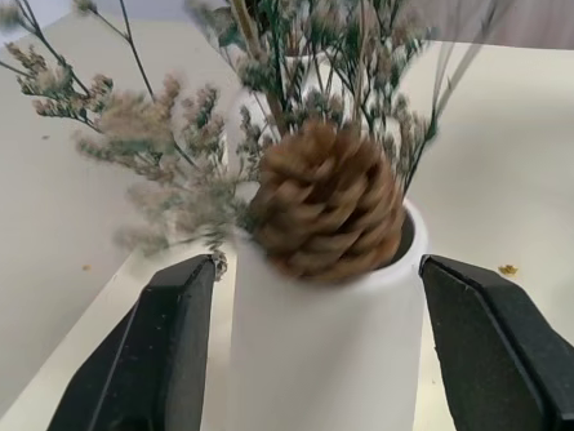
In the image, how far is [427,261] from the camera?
11.9 cm

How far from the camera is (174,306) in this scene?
0.077 metres

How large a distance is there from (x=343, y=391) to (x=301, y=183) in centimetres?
7.3

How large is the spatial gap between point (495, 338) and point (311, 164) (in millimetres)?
54

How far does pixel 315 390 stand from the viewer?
150mm

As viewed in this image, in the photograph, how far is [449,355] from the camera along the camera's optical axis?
92 mm

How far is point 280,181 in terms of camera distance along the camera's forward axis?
112mm

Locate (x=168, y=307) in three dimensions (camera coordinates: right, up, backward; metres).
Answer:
(-0.018, -0.014, -0.076)

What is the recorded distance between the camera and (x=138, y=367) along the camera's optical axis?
64mm

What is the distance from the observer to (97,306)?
30.7cm

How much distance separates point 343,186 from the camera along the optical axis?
10.9 centimetres

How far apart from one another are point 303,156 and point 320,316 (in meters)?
0.046

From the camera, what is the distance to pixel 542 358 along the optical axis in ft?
0.215

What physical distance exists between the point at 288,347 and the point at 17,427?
0.179 meters

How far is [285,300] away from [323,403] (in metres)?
0.040

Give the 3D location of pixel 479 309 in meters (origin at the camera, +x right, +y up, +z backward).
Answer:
(0.029, -0.014, -0.077)

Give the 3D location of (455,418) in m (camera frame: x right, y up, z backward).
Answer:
(0.029, -0.035, -0.086)
